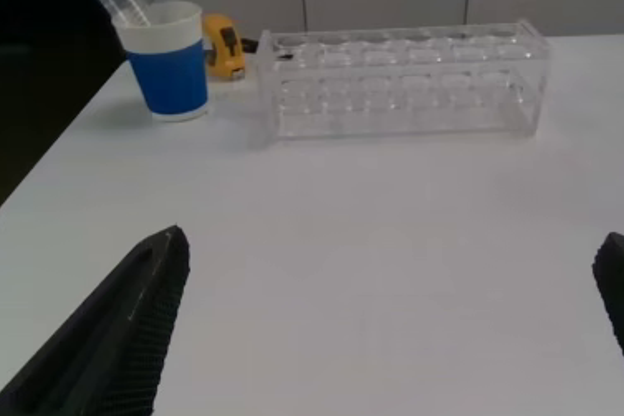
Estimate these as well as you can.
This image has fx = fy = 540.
**The blue cup: how wide? Tell me briefly.**
About 64 mm across.

